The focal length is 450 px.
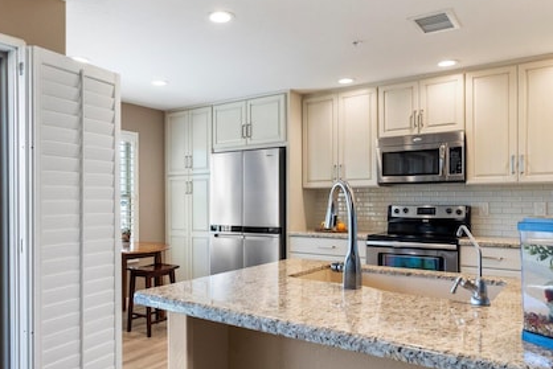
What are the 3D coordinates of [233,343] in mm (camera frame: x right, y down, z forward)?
(-157, 571, 1579)

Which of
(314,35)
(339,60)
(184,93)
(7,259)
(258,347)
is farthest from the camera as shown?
(184,93)

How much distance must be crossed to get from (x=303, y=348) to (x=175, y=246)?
159 inches

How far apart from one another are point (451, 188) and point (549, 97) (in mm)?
1039

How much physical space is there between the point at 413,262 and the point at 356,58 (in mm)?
1710

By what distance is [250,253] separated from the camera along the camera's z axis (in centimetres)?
456

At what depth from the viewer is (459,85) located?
391cm

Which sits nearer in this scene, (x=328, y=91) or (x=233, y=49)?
(x=233, y=49)

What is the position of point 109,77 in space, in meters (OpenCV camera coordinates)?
(-0.97, -0.62, 2.52)

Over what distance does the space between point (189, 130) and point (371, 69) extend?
7.34 feet

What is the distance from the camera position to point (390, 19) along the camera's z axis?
282 cm

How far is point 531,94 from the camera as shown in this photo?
12.0 feet

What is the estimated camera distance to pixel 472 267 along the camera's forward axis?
11.9 ft

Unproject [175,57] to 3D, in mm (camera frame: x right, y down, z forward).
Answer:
(-785, -975, 3407)

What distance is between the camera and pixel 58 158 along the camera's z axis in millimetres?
2190

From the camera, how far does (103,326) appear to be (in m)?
2.42

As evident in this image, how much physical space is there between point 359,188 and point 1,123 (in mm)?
3357

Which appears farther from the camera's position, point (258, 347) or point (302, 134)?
point (302, 134)

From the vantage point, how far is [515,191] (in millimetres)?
3975

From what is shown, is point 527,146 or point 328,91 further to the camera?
point 328,91

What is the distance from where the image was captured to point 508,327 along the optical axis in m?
1.09

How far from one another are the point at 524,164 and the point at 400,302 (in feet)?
9.27

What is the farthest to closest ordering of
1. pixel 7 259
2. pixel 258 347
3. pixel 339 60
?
pixel 339 60, pixel 7 259, pixel 258 347
